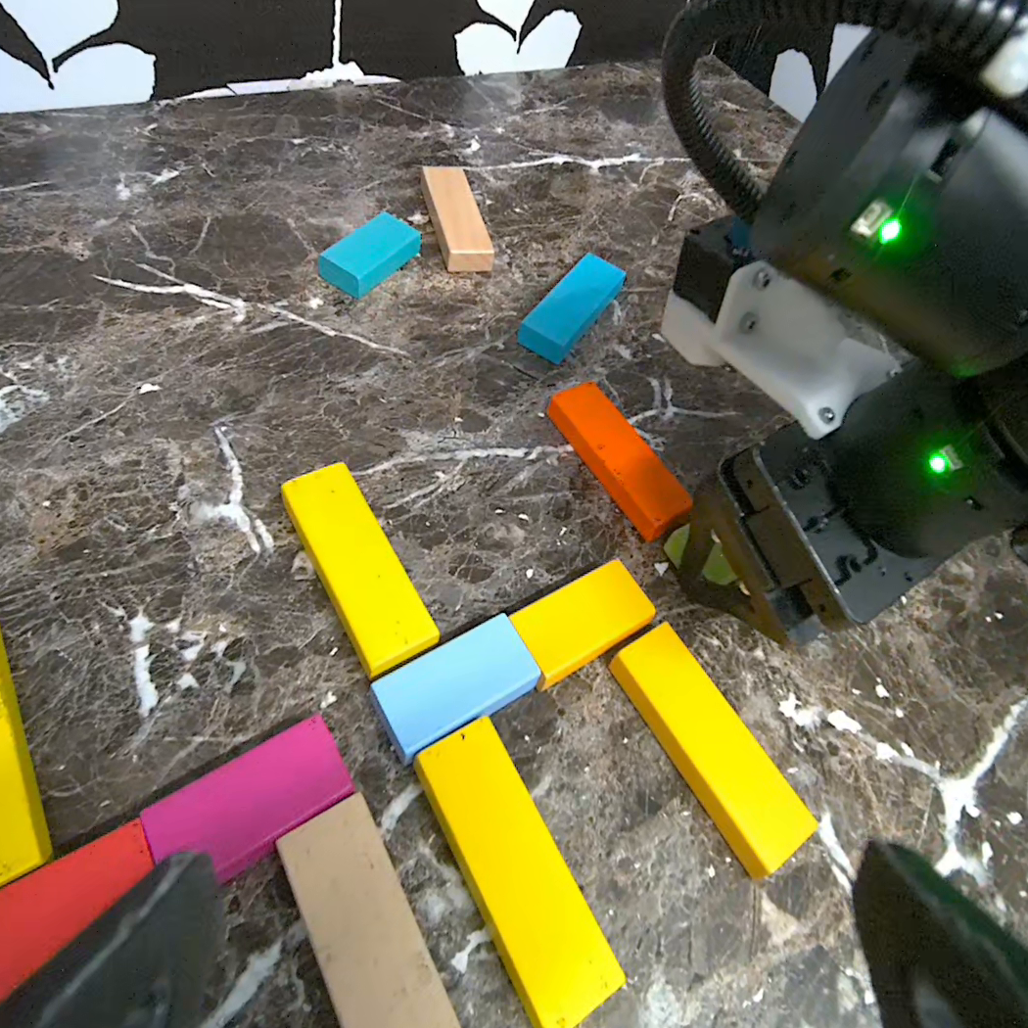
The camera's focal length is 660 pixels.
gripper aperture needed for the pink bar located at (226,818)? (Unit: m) 0.030 m
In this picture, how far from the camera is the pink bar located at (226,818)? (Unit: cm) 21.1 cm
